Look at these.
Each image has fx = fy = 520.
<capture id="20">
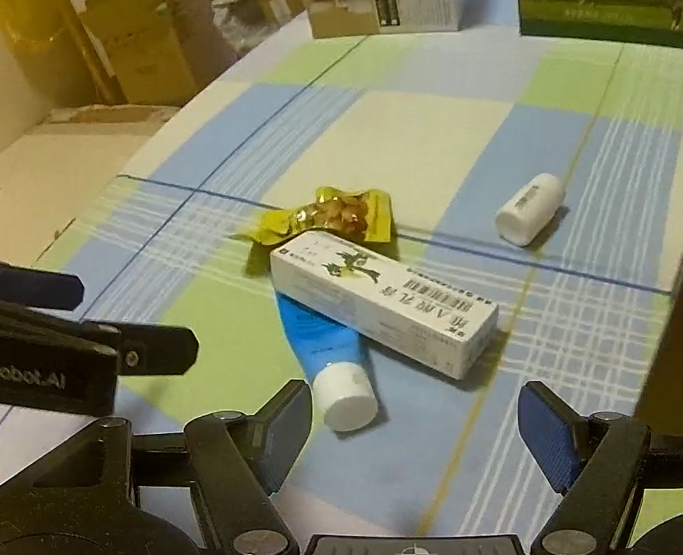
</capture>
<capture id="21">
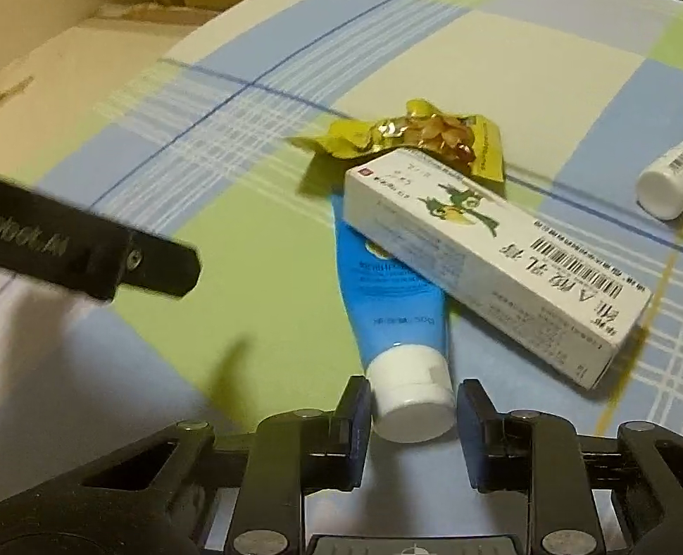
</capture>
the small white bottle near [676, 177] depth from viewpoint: 201 mm
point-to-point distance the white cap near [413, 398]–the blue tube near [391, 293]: 67 mm
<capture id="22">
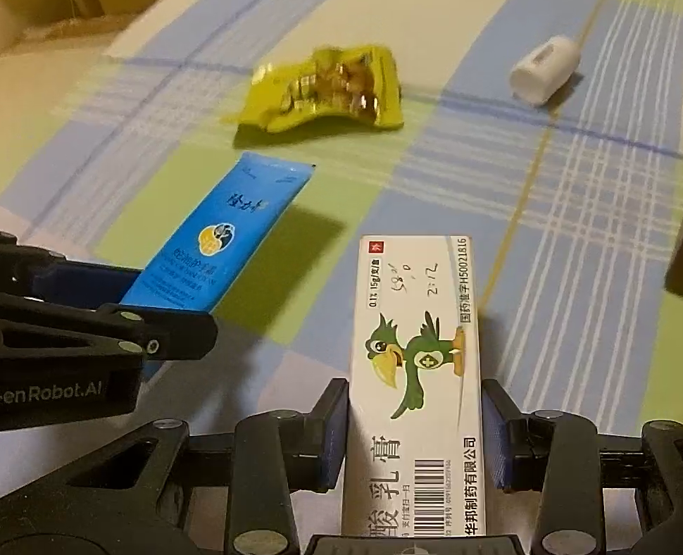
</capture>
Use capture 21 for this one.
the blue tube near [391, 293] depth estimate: 200 mm
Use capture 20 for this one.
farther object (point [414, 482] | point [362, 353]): point [362, 353]
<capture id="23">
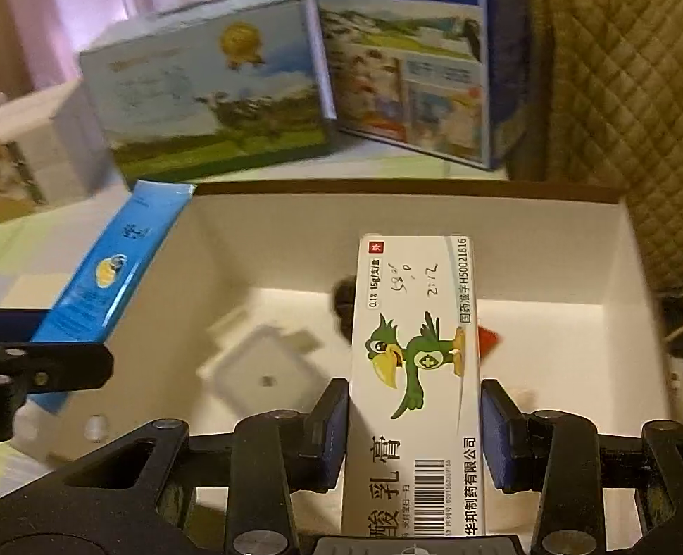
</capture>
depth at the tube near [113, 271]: 220 mm
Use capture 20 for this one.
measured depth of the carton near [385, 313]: 264 mm
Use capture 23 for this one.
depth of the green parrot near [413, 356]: 139 mm
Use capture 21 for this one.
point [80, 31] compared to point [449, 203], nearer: point [449, 203]
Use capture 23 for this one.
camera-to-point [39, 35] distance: 1458 mm
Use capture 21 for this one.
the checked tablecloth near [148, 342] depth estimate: 225 mm
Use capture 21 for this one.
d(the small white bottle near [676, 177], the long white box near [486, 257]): 110 mm
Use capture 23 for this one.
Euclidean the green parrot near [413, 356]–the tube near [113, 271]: 147 mm
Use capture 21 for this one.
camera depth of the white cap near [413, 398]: 139 mm
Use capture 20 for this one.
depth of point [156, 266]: 391 mm
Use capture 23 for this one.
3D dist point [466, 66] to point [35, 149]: 552 mm
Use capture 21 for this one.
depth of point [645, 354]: 181 mm
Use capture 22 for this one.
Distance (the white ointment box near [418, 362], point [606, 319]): 111 mm
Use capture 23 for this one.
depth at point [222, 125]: 595 mm
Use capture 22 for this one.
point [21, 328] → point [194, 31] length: 393 mm
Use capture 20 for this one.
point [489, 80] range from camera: 454 mm
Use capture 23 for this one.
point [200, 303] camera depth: 448 mm
